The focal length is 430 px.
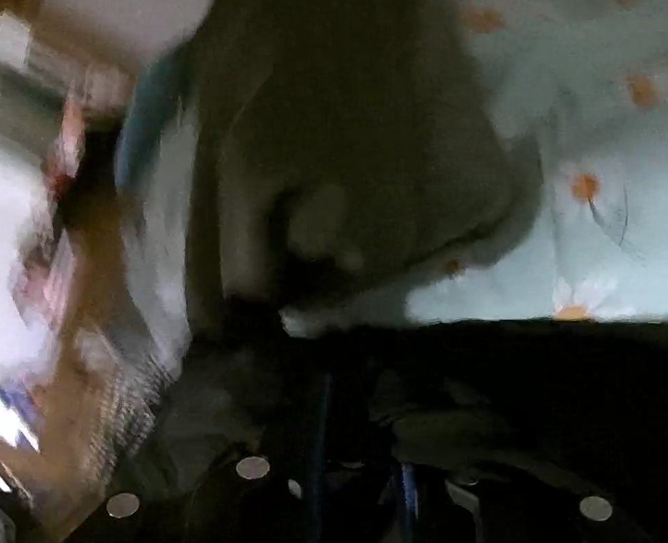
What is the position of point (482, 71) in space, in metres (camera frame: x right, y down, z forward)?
(0.115, -0.160, 0.296)

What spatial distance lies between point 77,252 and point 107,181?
245 mm

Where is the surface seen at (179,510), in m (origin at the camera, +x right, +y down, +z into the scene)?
(-0.030, 0.044, 0.067)

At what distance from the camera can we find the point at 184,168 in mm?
704

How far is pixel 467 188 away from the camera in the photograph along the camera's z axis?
0.28 m

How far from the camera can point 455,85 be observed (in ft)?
0.97

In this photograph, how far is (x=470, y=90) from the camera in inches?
11.53

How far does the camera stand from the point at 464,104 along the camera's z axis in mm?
290

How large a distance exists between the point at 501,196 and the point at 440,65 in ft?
0.39

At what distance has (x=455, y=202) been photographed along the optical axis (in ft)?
0.93

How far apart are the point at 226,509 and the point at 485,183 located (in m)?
0.27

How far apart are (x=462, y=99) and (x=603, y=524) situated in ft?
0.98

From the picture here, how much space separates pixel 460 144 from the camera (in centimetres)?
28.4

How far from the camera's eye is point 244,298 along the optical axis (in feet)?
0.99
